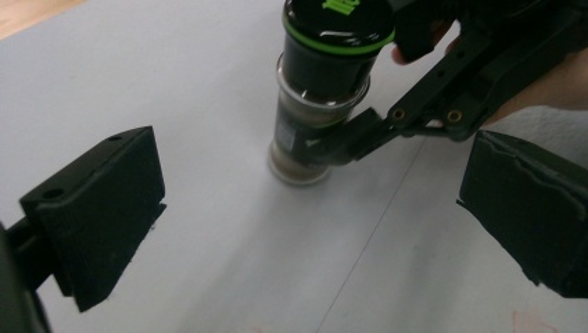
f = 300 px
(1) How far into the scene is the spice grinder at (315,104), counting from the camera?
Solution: ~12.5 centimeters
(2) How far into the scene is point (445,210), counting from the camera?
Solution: ~19.4 centimeters
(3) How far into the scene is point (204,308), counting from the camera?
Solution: ~15.0 centimeters
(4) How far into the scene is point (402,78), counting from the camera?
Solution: ~25.3 centimeters
